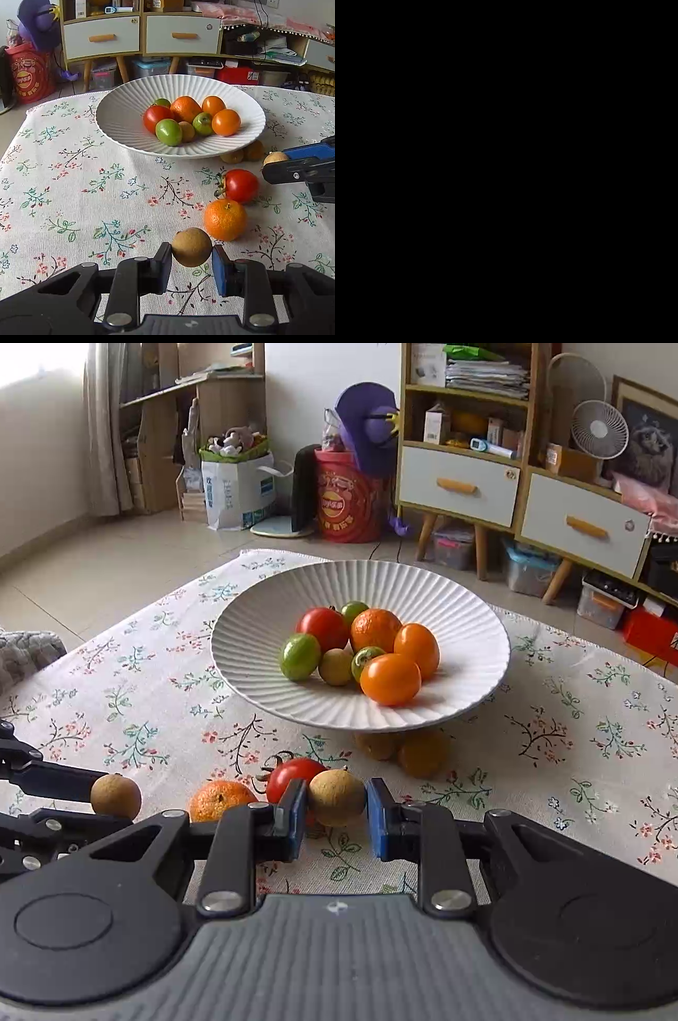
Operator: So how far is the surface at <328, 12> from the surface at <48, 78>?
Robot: About 72.0 in.
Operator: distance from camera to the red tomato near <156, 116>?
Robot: About 11.0 in.
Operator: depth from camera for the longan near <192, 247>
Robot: About 5.4 in.
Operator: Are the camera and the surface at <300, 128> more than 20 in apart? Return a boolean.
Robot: False
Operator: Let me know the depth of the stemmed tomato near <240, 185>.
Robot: About 8.3 in.
